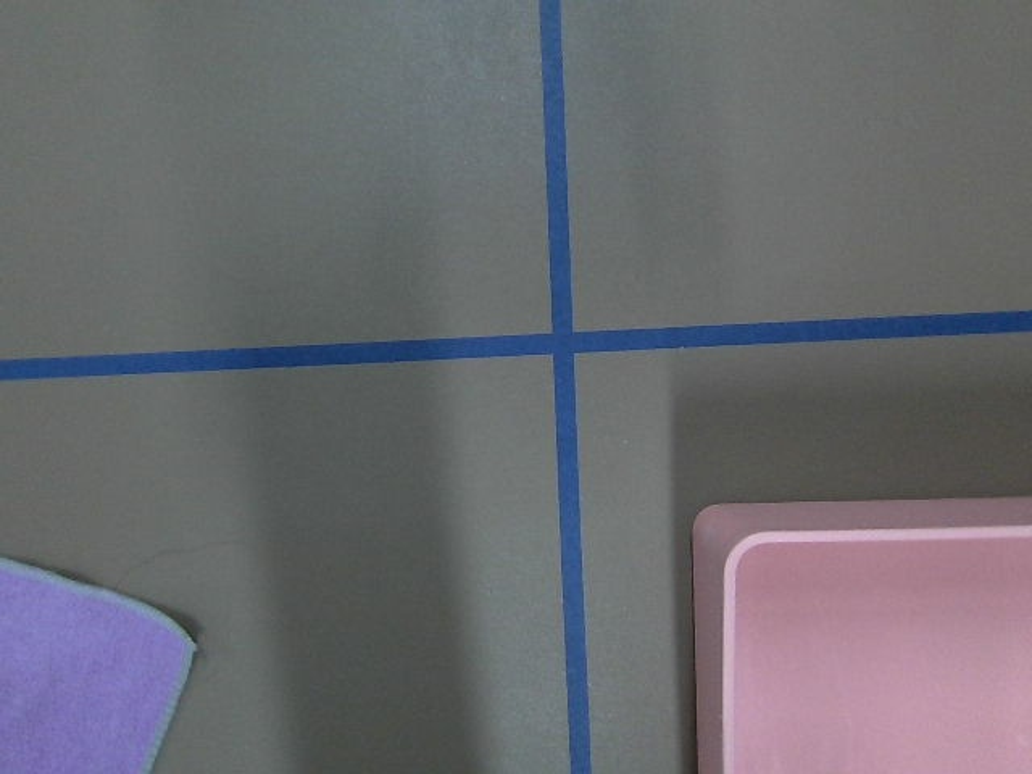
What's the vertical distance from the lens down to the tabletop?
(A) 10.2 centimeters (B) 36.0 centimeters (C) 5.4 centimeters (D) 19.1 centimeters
(B) 36.0 centimeters
